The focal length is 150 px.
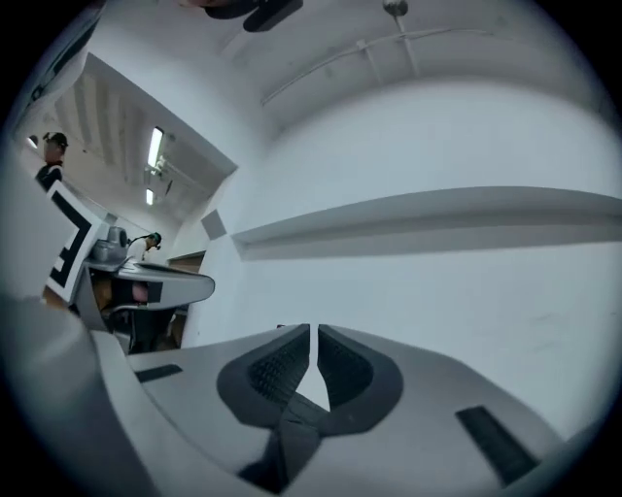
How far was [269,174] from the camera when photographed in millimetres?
1046

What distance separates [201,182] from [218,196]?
6.925ft

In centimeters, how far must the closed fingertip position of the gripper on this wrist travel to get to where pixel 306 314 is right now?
57.2

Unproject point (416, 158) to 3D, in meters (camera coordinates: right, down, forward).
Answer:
(0.384, -0.344, 0.426)

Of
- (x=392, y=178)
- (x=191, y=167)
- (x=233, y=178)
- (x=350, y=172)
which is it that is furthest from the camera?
(x=191, y=167)

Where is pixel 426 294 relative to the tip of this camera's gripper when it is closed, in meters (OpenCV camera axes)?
(0.384, 0.093, 0.302)

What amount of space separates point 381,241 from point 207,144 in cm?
156.4

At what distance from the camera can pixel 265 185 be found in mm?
989

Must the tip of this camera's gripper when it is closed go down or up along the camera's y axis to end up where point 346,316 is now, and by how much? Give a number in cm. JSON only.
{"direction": "down", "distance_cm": 20.3}

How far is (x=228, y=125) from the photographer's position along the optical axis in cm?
106.1

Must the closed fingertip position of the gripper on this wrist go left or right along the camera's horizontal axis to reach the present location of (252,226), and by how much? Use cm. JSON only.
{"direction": "left", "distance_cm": 37.3}

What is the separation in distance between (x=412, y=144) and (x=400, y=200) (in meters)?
0.289

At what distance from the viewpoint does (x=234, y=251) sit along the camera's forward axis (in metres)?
1.041

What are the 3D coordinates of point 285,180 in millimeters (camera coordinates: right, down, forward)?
(-174, -445, 859)

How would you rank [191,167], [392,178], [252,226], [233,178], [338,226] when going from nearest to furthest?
[392,178] < [338,226] < [252,226] < [233,178] < [191,167]

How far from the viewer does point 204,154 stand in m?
1.065

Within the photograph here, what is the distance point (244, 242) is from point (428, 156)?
1.220m

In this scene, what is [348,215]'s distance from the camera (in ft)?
1.911

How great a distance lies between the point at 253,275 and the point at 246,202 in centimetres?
59.1

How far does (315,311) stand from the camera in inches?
24.15

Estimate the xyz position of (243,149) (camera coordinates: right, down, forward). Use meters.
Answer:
(-0.682, -1.003, 1.192)

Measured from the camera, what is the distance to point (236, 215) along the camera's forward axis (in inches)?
41.51

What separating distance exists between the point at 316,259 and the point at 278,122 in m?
1.978

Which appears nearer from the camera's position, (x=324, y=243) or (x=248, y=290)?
(x=324, y=243)

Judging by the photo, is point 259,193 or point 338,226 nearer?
point 338,226

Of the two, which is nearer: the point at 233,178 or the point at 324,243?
the point at 324,243

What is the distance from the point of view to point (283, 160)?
102.0 centimetres
